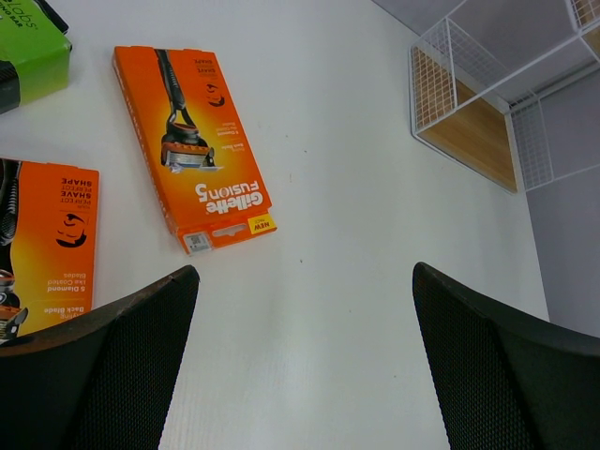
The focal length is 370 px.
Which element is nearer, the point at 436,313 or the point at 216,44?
the point at 436,313

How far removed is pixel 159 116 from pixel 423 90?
0.46 meters

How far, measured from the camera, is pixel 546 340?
0.237 feet

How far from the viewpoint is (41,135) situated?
0.956 feet

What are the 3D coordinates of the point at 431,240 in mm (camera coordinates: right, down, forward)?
(186, 21, 539)

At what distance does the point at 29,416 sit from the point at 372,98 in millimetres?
563

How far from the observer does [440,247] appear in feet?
1.79

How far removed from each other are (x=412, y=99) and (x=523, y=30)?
0.32 meters

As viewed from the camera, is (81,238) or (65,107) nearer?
(81,238)

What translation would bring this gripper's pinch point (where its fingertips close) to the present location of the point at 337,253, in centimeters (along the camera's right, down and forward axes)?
(4.0, 1.3, 28.2)

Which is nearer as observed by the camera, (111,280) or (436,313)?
(436,313)

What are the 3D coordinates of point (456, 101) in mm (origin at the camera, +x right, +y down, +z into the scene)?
(220, -182, 534)

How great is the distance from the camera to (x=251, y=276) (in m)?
0.36

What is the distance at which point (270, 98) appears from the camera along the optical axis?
1.442ft

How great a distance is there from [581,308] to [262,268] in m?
0.66

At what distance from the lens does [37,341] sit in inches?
2.90

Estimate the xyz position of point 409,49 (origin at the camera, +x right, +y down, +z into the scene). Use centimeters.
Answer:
(18.8, -32.1, 66.0)

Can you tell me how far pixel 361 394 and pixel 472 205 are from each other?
0.39 metres

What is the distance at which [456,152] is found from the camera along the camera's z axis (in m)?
0.63

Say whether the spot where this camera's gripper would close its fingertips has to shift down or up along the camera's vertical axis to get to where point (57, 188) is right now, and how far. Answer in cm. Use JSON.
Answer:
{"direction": "up", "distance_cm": 4.6}

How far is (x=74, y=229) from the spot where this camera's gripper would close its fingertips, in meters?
0.20

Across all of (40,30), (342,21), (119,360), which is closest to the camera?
(119,360)

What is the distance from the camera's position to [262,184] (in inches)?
14.50

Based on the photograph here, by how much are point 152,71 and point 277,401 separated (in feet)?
1.07

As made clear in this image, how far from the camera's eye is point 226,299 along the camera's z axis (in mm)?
340

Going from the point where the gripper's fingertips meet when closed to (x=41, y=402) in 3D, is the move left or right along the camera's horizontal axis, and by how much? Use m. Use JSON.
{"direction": "left", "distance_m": 0.044}

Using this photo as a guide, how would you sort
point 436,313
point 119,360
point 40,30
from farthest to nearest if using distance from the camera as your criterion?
point 40,30, point 436,313, point 119,360
